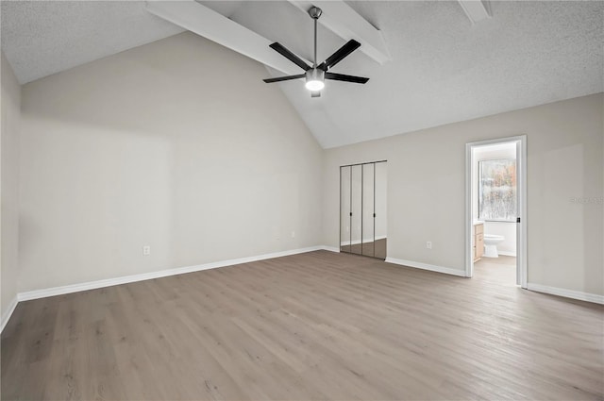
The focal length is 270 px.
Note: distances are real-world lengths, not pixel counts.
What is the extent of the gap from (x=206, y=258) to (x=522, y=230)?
4.90 meters

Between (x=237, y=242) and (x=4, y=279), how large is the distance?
10.0 ft

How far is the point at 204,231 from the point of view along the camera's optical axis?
4797mm

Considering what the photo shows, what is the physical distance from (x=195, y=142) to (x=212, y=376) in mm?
3798

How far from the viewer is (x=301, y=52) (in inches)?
180

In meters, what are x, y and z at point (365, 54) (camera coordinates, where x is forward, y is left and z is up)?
(3.94, -0.92, 2.12)

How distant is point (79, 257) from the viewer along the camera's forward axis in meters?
3.66

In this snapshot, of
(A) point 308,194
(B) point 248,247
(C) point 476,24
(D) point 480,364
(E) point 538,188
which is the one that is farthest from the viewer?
(A) point 308,194

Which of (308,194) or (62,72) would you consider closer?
(62,72)

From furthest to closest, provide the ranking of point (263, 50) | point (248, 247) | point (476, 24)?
point (248, 247)
point (263, 50)
point (476, 24)

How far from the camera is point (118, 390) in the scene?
1.76 meters

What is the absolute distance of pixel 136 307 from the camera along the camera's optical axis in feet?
10.3

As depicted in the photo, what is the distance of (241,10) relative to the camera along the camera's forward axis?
458 centimetres

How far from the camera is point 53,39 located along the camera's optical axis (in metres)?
2.65

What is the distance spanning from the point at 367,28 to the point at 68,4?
3.11 m

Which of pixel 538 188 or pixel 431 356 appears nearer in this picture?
pixel 431 356

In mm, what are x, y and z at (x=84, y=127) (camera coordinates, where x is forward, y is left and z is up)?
(3684, 2941, 982)

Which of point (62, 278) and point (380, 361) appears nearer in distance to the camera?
point (380, 361)

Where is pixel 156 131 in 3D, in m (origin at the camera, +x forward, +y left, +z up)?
(4.30, 2.30, 1.09)

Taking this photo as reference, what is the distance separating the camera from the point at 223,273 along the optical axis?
4.56 metres

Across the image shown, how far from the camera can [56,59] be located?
10.1 ft

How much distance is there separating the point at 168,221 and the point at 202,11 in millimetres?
3076

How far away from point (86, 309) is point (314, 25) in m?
4.57
